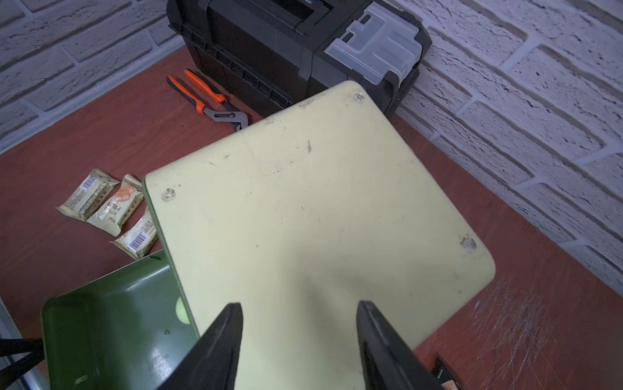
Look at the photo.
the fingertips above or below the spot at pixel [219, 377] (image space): Above
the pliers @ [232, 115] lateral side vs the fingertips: Left
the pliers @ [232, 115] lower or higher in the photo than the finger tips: Higher
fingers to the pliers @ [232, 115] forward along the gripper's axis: 0.39 meters
